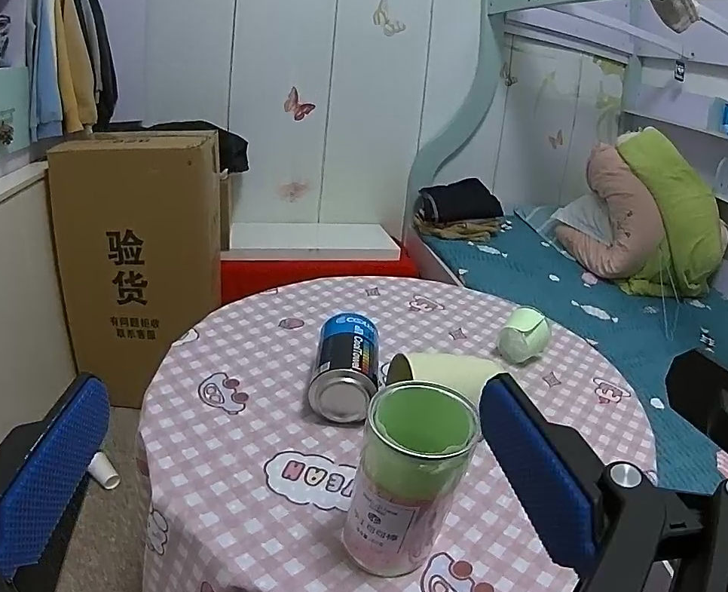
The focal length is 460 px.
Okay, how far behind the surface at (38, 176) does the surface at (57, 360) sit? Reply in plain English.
The additional distance from the camera to the surface at (57, 360), beyond the surface at (38, 176), is 181mm.
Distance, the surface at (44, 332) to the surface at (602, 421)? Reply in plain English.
In the real scene, the surface at (44, 332) and the surface at (602, 421) are separated by 1267mm, point to point.
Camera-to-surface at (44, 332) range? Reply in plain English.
From where the picture was taken, the surface at (44, 332) is about 1045mm away.
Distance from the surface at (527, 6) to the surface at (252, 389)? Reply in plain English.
The vector from the surface at (252, 389) to the surface at (527, 6) has a length of 1605mm.
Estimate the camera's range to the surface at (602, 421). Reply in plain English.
Along the camera's viewing axis, the surface at (602, 421) is 468mm out.
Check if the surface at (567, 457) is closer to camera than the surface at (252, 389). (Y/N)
Y
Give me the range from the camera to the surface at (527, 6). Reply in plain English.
The distance from the camera to the surface at (527, 6) is 1369mm.
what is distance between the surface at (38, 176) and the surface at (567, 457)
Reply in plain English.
The surface at (567, 457) lies at a distance from the surface at (38, 176) of about 1279mm.
